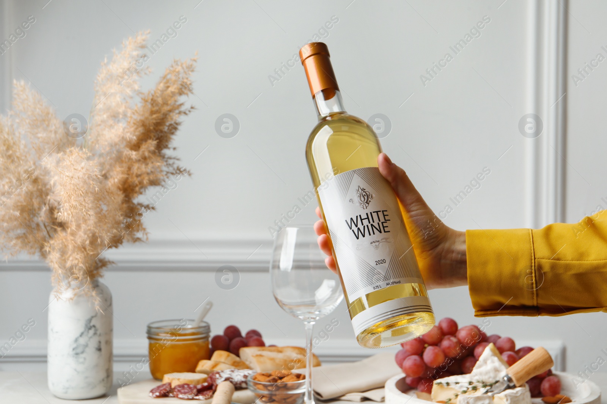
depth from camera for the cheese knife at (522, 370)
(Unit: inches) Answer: 28.9 in.
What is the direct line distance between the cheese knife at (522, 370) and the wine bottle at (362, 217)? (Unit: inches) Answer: 11.1 in.
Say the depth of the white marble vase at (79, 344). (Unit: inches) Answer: 32.6 in.
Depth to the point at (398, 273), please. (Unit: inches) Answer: 23.5 in.
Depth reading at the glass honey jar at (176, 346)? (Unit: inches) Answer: 34.4 in.
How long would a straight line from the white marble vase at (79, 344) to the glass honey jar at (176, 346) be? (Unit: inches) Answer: 4.7 in.
